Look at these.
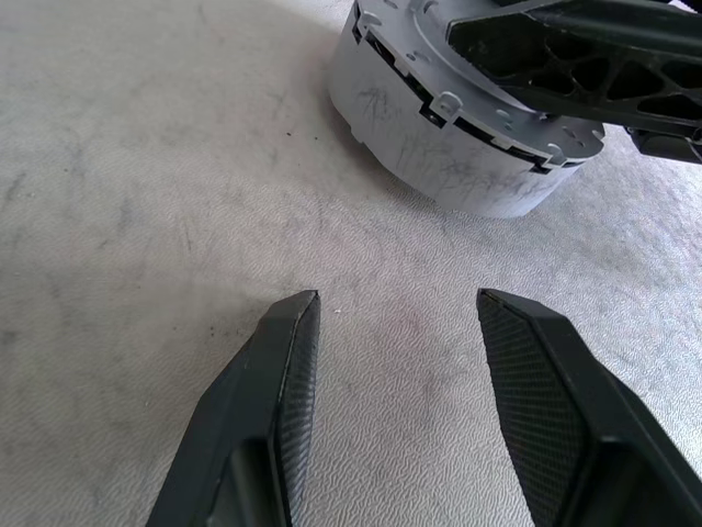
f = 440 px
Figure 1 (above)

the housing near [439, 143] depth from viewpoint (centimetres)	12.2
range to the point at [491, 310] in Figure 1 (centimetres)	10.7
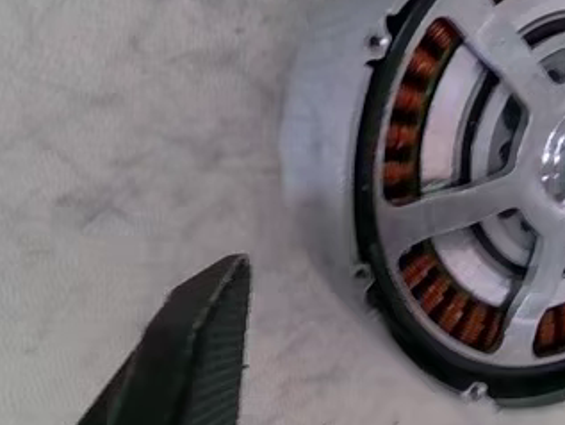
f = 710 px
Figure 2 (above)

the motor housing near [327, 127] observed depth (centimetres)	10.7
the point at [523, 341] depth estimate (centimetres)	12.5
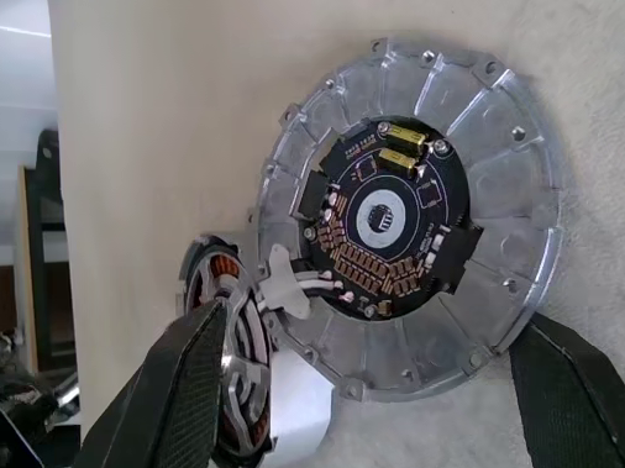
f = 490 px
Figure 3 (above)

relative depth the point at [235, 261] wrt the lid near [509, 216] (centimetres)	6.8
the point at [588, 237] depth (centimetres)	10.1
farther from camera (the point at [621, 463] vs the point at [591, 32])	point at [591, 32]
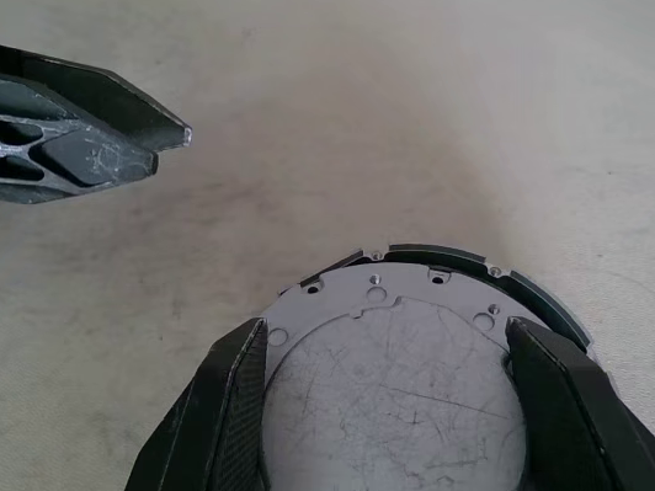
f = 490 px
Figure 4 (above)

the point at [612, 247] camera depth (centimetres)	14.9
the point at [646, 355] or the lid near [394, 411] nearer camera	lid near [394, 411]
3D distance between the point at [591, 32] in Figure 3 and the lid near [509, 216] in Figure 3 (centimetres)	4.3
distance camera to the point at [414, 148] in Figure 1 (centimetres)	12.8
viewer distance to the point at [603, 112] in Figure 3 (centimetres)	9.7
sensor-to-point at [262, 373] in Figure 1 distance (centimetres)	7.2
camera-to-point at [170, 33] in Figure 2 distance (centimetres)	10.9
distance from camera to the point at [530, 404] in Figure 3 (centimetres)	8.7
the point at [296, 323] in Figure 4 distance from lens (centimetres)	10.6
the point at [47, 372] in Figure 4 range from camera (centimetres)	13.6
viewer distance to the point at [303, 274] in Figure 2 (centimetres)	12.7
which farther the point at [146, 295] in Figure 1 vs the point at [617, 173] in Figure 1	point at [617, 173] in Figure 1
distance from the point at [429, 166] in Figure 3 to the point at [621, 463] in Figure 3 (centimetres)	6.4
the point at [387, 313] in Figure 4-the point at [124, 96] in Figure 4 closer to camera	point at [387, 313] in Figure 4
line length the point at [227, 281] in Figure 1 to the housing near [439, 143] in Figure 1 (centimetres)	6.9
